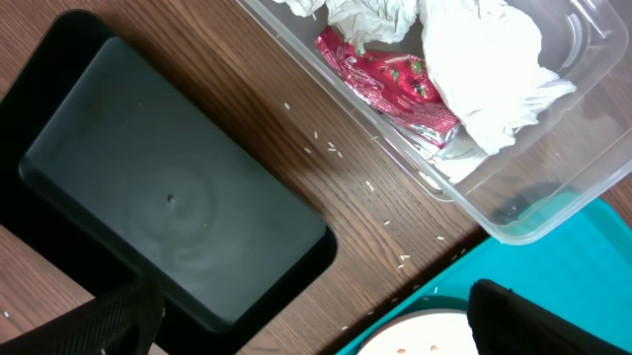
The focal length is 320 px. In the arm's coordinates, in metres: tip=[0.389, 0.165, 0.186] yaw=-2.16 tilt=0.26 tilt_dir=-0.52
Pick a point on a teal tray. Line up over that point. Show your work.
Teal tray: pixel (567, 271)
Going straight down, the gripper lands at: (320, 174)
Error right in the picture ≈ 0.227 m
Error up in the picture ≈ -0.088 m
Picture right, in the arm's axes = (cos(yaw), sin(yaw)) = (cos(-2.16), sin(-2.16)) = (-0.556, -0.831)
Picture up, in the arm's axes = (-sin(yaw), cos(yaw)) = (0.831, -0.556)
Move = error right × picture right + error up × picture up = 0.227 × (-0.556, -0.831) + (-0.088) × (0.831, -0.556) = (-0.199, -0.140) m
New position = tip + move = (0.389, 0.165) + (-0.199, -0.140) = (0.190, 0.025) m
Length of the move = √((-0.199)² + (-0.140)²) = 0.243 m
Already lined up (within 0.02 m)? 0.243 ≥ 0.02, so no
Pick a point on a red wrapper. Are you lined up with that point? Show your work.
Red wrapper: pixel (385, 75)
Going straight down, the gripper lands at: (320, 174)
Error right in the picture ≈ 0.048 m
Error up in the picture ≈ 0.080 m
Picture right, in the arm's axes = (cos(yaw), sin(yaw)) = (cos(-2.16), sin(-2.16)) = (-0.556, -0.831)
Picture up, in the arm's axes = (-sin(yaw), cos(yaw)) = (0.831, -0.556)
Move = error right × picture right + error up × picture up = 0.048 × (-0.556, -0.831) + 0.080 × (0.831, -0.556) = (0.040, -0.084) m
New position = tip + move = (0.389, 0.165) + (0.040, -0.084) = (0.429, 0.081) m
Length of the move = √(0.040² + (-0.084)²) = 0.093 m
Lined up (within 0.02 m)? 0.093 ≥ 0.02, so no
